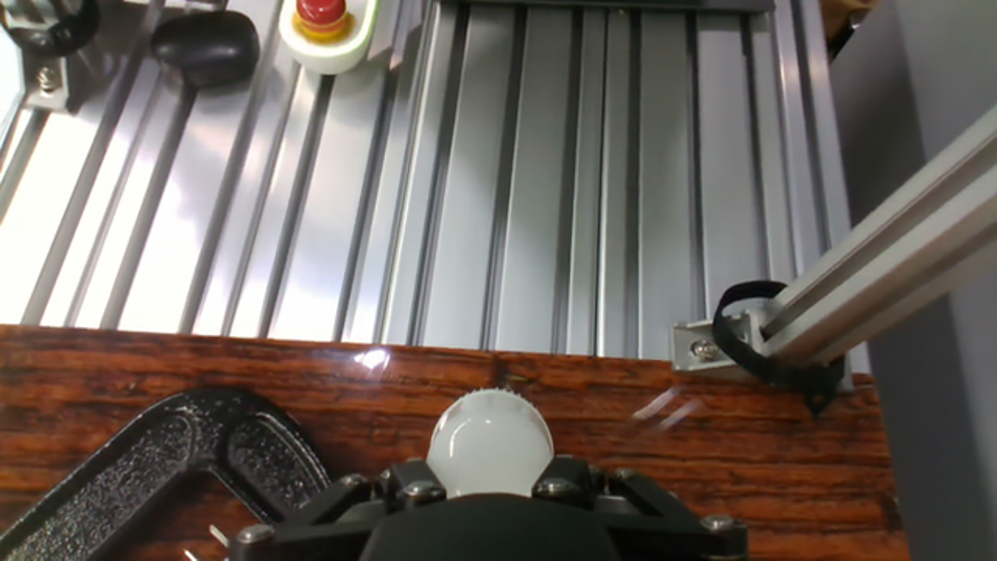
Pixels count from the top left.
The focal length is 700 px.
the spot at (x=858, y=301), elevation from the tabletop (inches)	4.7
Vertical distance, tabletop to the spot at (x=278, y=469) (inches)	0.7
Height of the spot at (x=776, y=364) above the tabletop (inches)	1.6
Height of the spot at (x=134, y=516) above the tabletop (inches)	0.7
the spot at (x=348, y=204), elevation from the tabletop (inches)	0.0
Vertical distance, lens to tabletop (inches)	14.4
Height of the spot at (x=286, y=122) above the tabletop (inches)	0.0
